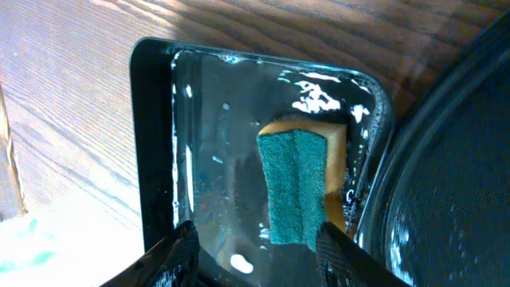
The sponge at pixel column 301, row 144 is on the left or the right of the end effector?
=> Right
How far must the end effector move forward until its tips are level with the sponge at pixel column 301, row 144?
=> 7.3 centimeters
